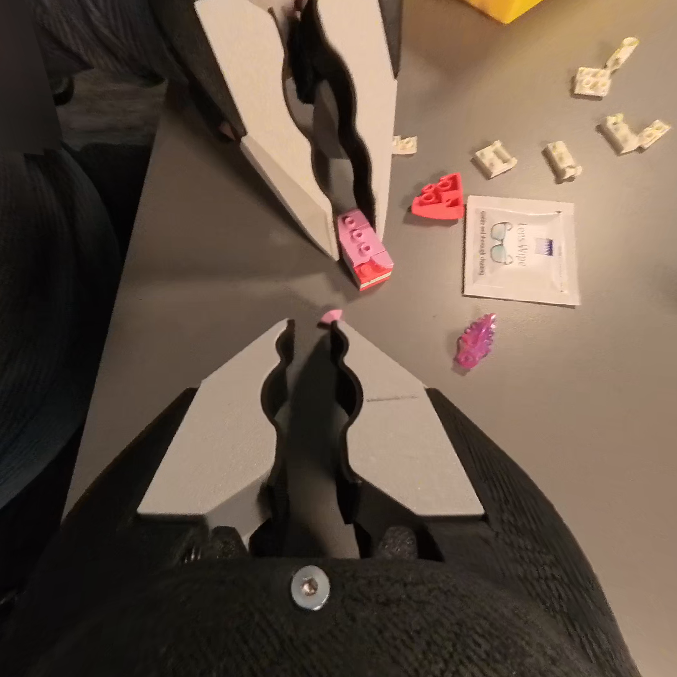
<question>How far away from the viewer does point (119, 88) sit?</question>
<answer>1163 millimetres</answer>
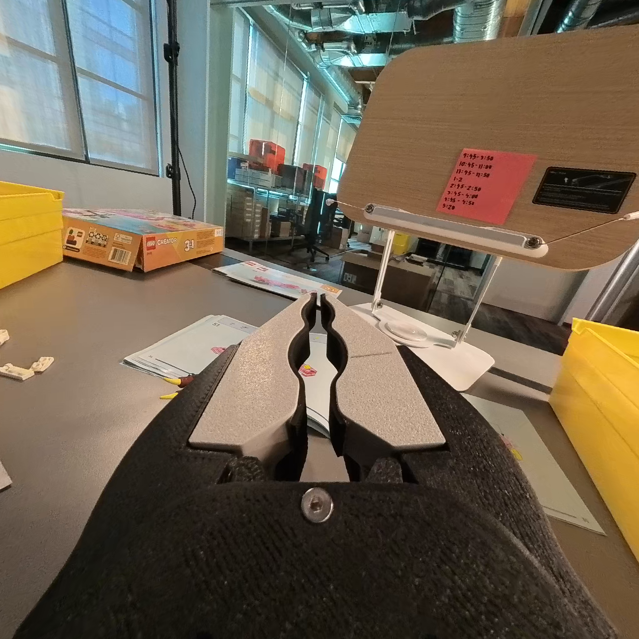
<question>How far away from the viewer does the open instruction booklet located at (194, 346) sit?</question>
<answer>281 millimetres</answer>
